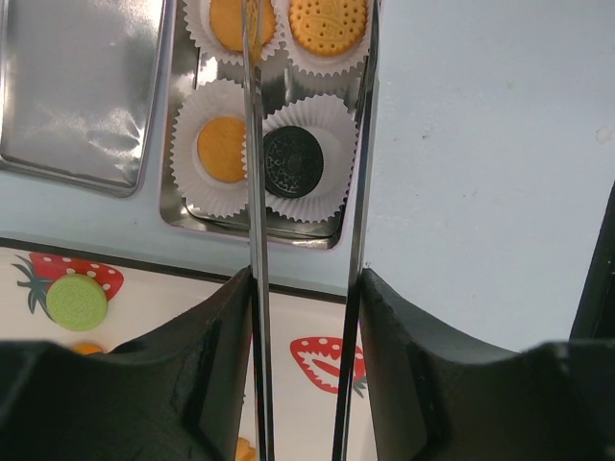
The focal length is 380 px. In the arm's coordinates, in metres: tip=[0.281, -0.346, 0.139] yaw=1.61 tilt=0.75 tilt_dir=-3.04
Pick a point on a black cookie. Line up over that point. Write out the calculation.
Black cookie: at (293, 153)
Going straight down, the gripper lands at: (316, 242)
Gap right in the picture ≈ -0.015 m
Gap up in the picture ≈ 0.057 m
Picture right, in the arm's axes = (cos(yaw), sin(yaw)) = (cos(1.61), sin(1.61)) = (-0.039, 0.999)
Picture up, in the arm's axes = (-sin(yaw), cos(yaw)) = (-0.999, -0.039)
Move = gap right × picture right + gap up × picture up = -0.015 × (-0.039, 0.999) + 0.057 × (-0.999, -0.039) = (-0.056, -0.017) m
Goal = tip + move = (0.281, -0.346) + (-0.056, -0.017) = (0.225, -0.363) m
Distance to move = √((-0.056)² + (-0.017)²) = 0.059 m
Lined up to begin with (within 0.02 m)? 0.059 ≥ 0.02, so no
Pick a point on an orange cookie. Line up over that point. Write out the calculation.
Orange cookie: at (328, 28)
Going straight down, the gripper lands at: (316, 242)
Gap right in the picture ≈ 0.007 m
Gap up in the picture ≈ 0.133 m
Picture right, in the arm's axes = (cos(yaw), sin(yaw)) = (cos(1.61), sin(1.61)) = (-0.039, 0.999)
Picture up, in the arm's axes = (-sin(yaw), cos(yaw)) = (-0.999, -0.039)
Move = gap right × picture right + gap up × picture up = 0.007 × (-0.039, 0.999) + 0.133 × (-0.999, -0.039) = (-0.133, 0.002) m
Goal = tip + move = (0.281, -0.346) + (-0.133, 0.002) = (0.148, -0.344) m
Distance to move = √((-0.133)² + 0.002²) = 0.133 m
Lined up to begin with (within 0.02 m)? 0.133 ≥ 0.02, so no
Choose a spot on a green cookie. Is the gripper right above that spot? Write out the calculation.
Green cookie: at (75, 298)
Going straight down, the gripper lands at: (316, 242)
Gap right in the picture ≈ -0.183 m
Gap up in the picture ≈ -0.047 m
Picture right, in the arm's axes = (cos(yaw), sin(yaw)) = (cos(1.61), sin(1.61)) = (-0.039, 0.999)
Picture up, in the arm's axes = (-sin(yaw), cos(yaw)) = (-0.999, -0.039)
Move = gap right × picture right + gap up × picture up = -0.183 × (-0.039, 0.999) + (-0.047) × (-0.999, -0.039) = (0.054, -0.181) m
Goal = tip + move = (0.281, -0.346) + (0.054, -0.181) = (0.335, -0.527) m
Distance to move = √(0.054² + (-0.181)²) = 0.189 m
Lined up (within 0.02 m)? 0.189 ≥ 0.02, so no
